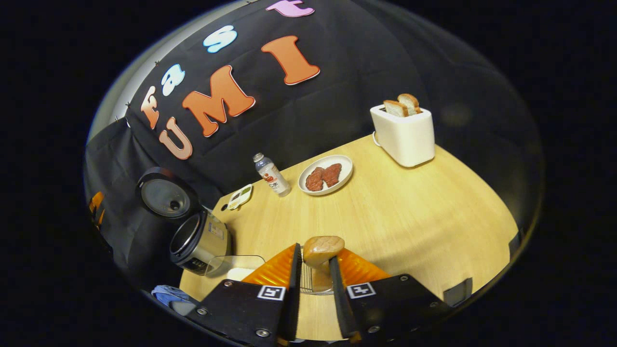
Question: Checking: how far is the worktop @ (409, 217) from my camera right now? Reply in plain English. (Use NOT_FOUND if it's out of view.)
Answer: About 10.1 inches.

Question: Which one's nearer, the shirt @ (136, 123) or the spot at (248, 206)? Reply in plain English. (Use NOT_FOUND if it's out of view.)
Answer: NOT_FOUND

